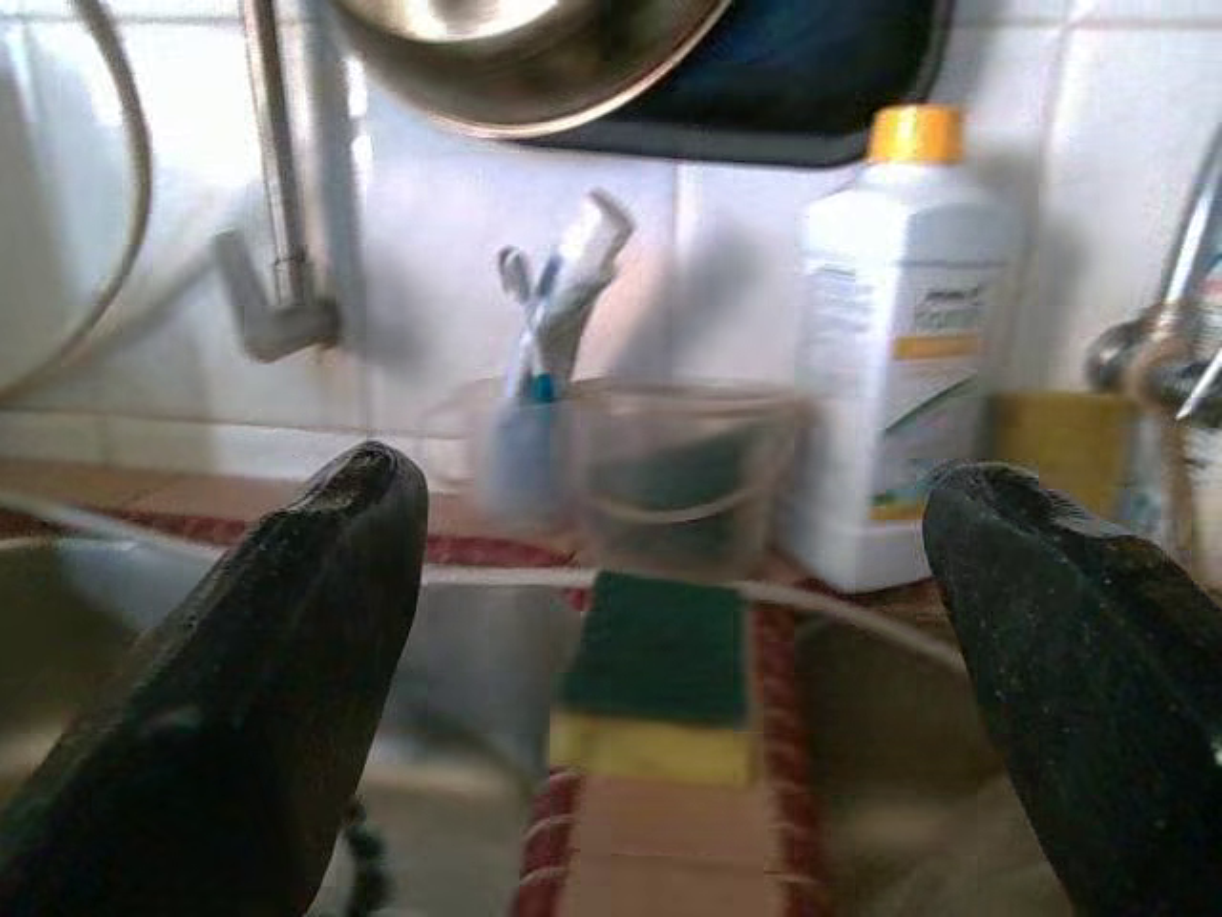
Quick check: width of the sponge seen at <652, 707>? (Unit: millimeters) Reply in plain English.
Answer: To grasp the sponge seen at <652, 707>, the gripper must open about 64 mm.
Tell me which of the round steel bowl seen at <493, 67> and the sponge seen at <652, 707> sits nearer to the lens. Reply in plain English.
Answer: Comparing the round steel bowl seen at <493, 67> and the sponge seen at <652, 707>, the smaller distance from the camera belongs to the sponge.
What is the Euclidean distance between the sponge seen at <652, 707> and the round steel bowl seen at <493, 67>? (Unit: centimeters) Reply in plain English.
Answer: The sponge seen at <652, 707> and the round steel bowl seen at <493, 67> sit about 28.9 cm from each other.
